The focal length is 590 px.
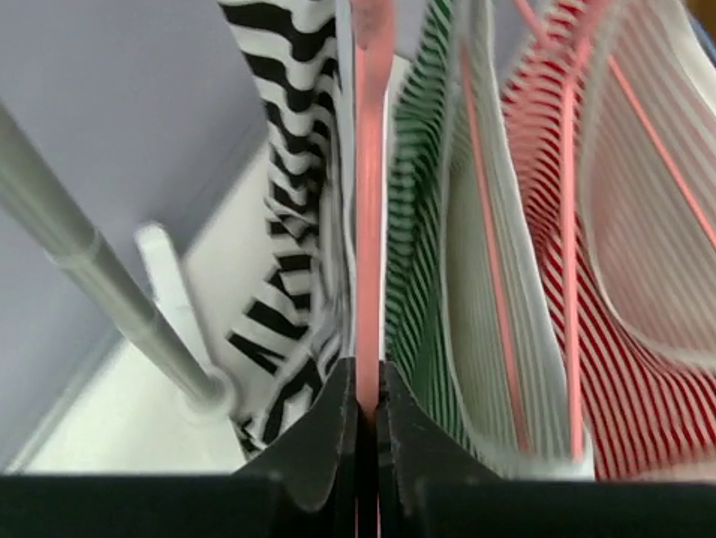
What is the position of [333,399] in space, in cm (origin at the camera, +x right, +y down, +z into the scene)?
(-0.5, 2.6, 11.4)

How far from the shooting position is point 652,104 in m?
0.320

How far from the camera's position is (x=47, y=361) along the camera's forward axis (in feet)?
1.774

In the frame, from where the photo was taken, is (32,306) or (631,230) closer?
(631,230)

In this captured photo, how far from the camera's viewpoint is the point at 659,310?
346 mm

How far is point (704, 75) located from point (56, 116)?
1.340ft

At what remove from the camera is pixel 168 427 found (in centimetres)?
54.5

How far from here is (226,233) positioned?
2.070ft

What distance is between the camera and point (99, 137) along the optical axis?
47.6 centimetres

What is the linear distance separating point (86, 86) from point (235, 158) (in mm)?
245

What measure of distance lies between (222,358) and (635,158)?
40.8cm

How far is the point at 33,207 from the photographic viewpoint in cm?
19.1

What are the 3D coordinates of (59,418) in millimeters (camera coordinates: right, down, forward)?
(-281, 141, 550)

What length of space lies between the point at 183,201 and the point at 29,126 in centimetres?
24.3

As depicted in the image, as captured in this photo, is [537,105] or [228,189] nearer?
[537,105]

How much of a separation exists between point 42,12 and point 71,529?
41.9 centimetres

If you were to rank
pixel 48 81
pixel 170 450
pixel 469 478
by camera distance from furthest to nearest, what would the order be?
pixel 170 450 → pixel 48 81 → pixel 469 478

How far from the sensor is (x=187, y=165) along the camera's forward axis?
0.622 m

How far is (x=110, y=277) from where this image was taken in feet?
0.843

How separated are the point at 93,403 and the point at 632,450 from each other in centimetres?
46.9

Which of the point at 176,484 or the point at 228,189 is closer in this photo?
the point at 176,484

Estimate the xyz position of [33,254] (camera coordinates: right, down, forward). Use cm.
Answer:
(-25.4, -1.1, 46.6)

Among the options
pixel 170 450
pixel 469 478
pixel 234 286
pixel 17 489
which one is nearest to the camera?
pixel 17 489
